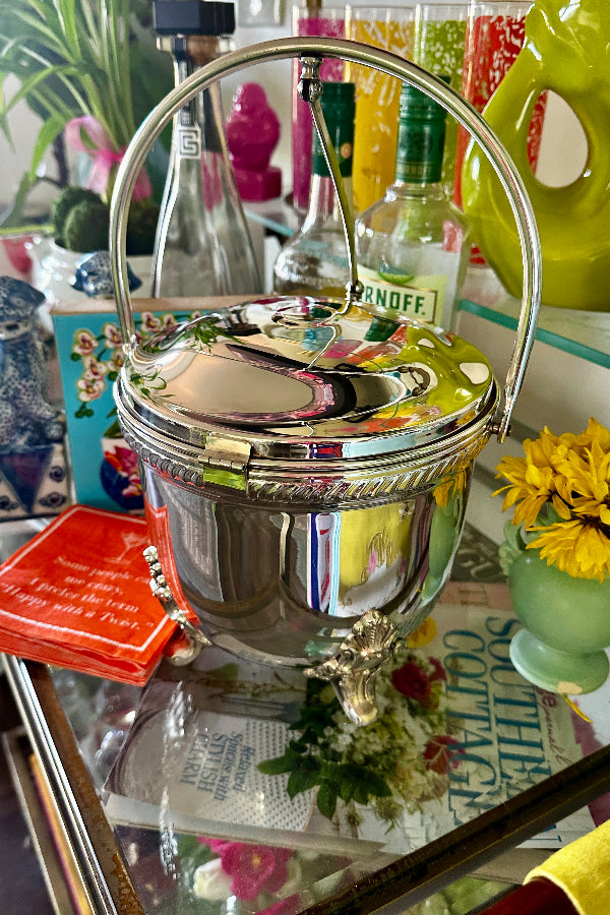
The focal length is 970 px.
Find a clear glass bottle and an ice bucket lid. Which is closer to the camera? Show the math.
Clear glass bottle: at (414, 226), depth ≈ 64.8 cm
Ice bucket lid: at (305, 381), depth ≈ 46.2 cm
Depths: 46.2 < 64.8
Closer: ice bucket lid
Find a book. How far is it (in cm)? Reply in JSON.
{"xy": [263, 709], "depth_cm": 57.3}
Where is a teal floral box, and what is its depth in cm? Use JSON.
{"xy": [96, 392], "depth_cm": 67.4}
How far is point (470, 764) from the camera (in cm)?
54.1
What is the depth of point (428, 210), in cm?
64.3
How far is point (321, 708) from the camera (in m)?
0.574
